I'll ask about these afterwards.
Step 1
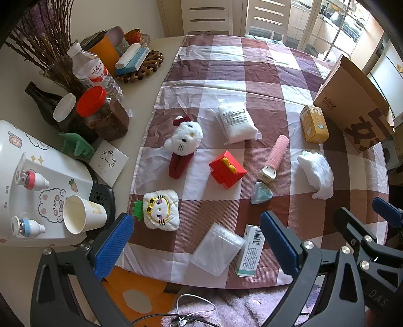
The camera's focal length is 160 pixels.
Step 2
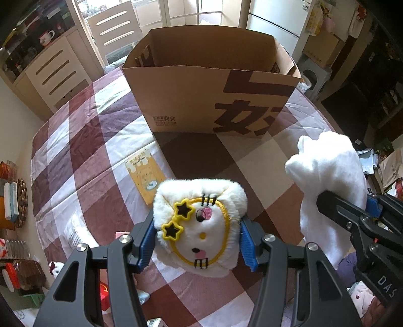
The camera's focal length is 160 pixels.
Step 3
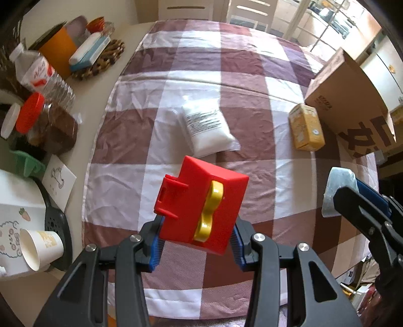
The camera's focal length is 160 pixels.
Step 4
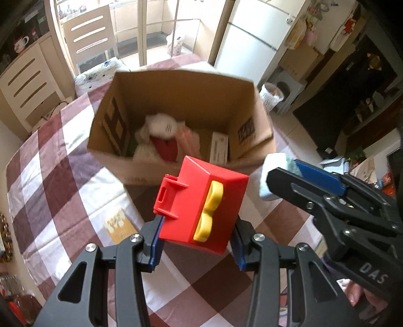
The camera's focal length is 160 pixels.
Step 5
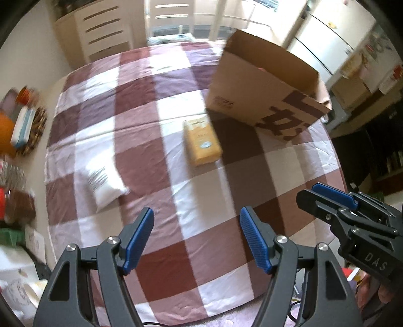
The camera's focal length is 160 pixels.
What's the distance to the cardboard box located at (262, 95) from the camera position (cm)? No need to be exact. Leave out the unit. 24
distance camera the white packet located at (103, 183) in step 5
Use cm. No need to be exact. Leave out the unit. 23
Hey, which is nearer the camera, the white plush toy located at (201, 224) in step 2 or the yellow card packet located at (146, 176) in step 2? white plush toy
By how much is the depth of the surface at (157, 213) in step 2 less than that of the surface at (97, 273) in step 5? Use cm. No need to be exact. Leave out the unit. 12
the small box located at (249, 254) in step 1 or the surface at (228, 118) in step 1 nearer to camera small box located at (249, 254) in step 1
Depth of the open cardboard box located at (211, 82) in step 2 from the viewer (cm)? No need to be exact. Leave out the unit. 16
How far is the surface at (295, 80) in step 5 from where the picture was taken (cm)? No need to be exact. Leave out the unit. 29
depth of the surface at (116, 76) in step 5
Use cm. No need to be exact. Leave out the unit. 35
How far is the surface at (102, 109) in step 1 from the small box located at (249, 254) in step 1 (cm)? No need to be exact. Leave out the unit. 37
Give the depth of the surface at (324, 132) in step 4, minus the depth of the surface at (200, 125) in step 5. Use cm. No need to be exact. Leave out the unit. 135
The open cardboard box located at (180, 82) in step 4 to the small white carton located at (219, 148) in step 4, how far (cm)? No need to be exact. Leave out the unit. 16
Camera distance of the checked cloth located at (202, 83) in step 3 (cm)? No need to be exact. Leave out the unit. 27
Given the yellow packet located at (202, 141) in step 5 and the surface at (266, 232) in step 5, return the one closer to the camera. surface at (266, 232) in step 5
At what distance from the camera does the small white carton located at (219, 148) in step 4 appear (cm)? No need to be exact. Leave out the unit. 32
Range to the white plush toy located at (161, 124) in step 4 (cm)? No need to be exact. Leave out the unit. 24
